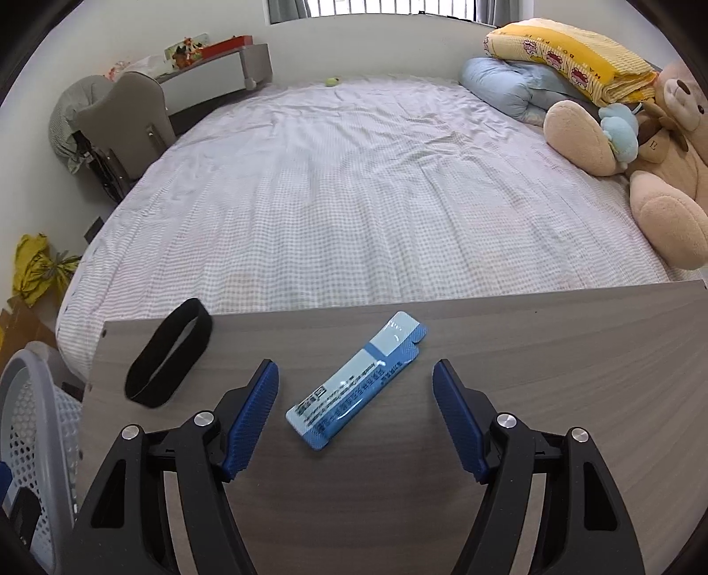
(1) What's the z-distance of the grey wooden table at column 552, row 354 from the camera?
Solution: Roughly 12.8 centimetres from the viewpoint.
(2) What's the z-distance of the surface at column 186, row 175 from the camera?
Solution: Roughly 48.7 centimetres from the viewpoint.
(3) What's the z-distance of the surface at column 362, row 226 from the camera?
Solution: Roughly 33.0 centimetres from the viewpoint.
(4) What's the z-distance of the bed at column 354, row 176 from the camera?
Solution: Roughly 40.2 centimetres from the viewpoint.
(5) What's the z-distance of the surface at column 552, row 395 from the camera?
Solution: Roughly 11.5 centimetres from the viewpoint.
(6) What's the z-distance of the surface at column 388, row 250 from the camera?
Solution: Roughly 30.6 centimetres from the viewpoint.
